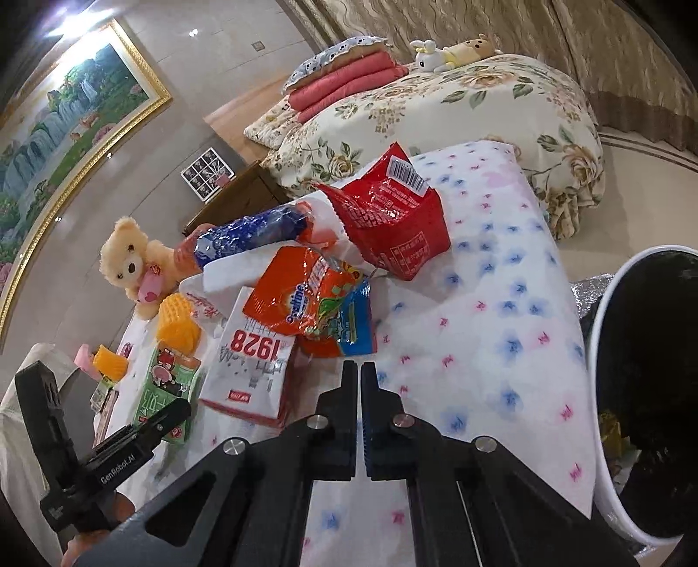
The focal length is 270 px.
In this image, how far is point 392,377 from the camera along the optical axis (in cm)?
13.6

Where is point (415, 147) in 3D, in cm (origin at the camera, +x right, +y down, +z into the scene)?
(19.0, -47.1, 72.0)

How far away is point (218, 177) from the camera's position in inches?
49.45

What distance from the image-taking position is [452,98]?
554mm

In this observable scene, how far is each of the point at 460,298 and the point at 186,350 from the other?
0.921ft

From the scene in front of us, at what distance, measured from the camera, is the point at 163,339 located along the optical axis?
0.24 m

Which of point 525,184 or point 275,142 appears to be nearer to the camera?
point 525,184

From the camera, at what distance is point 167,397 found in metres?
0.18

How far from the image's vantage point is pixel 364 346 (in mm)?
154

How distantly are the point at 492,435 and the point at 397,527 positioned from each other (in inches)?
2.28

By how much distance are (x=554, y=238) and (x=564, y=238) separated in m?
0.04

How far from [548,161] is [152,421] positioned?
0.83m

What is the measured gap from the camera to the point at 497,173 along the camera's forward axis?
19.6 cm

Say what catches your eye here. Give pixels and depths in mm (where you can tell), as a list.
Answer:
- bin (611, 349)
- orange snack bag (306, 297): 156 mm
- red foil bag (393, 218): 146 mm
- red-and-white carton (251, 371): 143 mm

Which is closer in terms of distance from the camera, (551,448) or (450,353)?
(551,448)

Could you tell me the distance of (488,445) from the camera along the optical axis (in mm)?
63

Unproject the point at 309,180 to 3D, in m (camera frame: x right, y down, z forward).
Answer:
(-0.213, -0.559, 1.169)

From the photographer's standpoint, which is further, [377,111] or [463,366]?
[377,111]
